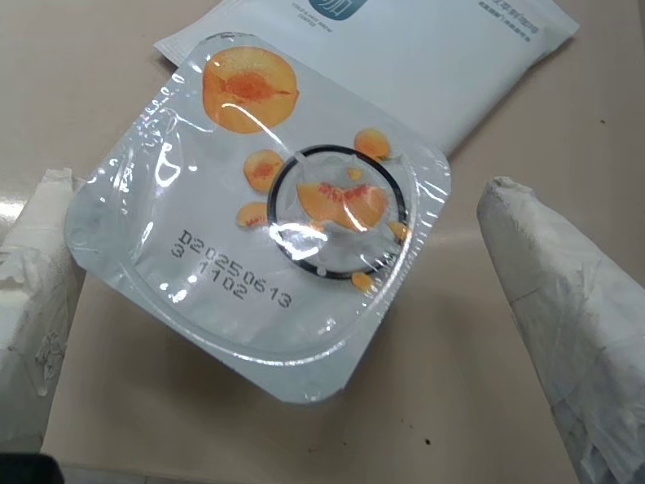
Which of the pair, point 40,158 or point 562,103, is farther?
point 562,103

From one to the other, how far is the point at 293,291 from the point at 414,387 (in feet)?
0.251

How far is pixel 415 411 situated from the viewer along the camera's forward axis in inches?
6.27

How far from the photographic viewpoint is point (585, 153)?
0.196m

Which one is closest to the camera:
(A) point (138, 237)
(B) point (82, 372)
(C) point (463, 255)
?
(A) point (138, 237)

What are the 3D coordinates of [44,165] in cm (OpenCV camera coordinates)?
(-8.8, -2.4, 15.7)

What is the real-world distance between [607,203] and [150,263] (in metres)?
0.160

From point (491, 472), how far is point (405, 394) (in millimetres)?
31

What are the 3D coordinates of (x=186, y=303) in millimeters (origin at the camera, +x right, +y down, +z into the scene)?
(-25, 11, 96)

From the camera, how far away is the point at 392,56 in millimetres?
185

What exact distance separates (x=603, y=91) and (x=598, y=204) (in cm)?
4.5

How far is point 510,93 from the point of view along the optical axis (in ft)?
0.651

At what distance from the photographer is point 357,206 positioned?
0.105 m

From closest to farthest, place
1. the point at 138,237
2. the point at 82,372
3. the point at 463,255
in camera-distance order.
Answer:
the point at 138,237, the point at 82,372, the point at 463,255

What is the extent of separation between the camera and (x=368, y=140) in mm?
111

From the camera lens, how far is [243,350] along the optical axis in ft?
0.313

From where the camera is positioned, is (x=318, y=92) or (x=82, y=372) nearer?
(x=318, y=92)

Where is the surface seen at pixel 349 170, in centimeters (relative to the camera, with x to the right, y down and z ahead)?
(0.5, -1.4, 10.7)

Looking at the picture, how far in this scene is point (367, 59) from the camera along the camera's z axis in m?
0.183

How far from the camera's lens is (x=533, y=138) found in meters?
0.194

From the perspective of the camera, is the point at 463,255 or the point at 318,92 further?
the point at 463,255

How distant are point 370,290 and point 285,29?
0.382ft

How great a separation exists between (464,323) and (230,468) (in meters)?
0.081
